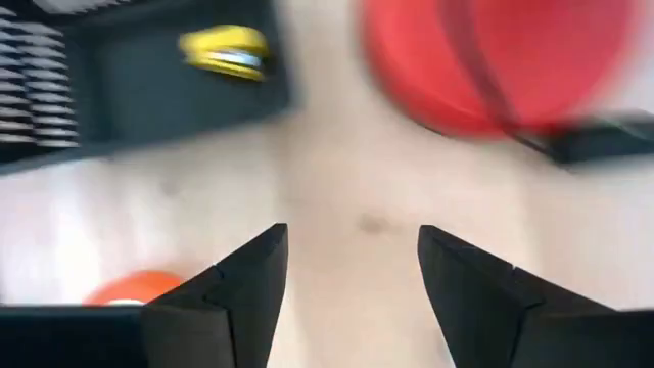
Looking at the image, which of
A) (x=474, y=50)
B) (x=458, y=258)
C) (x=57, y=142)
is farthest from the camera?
(x=57, y=142)

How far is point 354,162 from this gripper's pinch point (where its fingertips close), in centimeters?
9.2

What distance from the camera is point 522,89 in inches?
6.53

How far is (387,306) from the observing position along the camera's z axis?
0.192 m

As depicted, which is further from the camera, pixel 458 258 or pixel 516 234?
pixel 516 234

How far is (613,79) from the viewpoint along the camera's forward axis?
0.165 meters

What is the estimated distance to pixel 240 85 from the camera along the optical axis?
198mm

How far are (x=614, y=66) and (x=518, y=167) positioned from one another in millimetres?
65

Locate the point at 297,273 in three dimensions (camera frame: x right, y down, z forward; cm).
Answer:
(-1.6, 5.3, 19.5)

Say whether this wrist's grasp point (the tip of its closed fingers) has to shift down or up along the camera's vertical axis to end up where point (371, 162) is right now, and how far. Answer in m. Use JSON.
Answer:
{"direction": "up", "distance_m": 0.031}

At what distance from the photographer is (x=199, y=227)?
0.654 feet

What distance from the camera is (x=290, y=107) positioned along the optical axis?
198mm

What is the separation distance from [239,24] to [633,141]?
0.726 ft

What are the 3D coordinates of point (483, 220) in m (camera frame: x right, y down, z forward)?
(0.091, 0.021, 0.191)

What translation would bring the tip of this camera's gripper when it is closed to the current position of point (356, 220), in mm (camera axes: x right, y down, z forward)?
(7, 3, 85)

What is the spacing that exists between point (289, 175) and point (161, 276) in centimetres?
9.7

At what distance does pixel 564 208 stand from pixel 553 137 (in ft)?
0.144

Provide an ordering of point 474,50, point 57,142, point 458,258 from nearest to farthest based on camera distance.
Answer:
1. point 458,258
2. point 474,50
3. point 57,142

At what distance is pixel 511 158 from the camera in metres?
0.191

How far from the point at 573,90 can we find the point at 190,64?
0.694ft

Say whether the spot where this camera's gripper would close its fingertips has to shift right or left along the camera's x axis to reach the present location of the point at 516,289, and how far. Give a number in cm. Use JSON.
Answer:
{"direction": "right", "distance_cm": 2.7}

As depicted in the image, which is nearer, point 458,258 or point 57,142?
point 458,258

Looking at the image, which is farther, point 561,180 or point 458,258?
point 561,180

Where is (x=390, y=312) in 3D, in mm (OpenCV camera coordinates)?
(38, 74, 192)

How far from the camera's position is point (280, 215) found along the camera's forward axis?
0.646 feet

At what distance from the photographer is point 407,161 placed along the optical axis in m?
0.194

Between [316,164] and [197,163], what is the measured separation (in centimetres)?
7.2
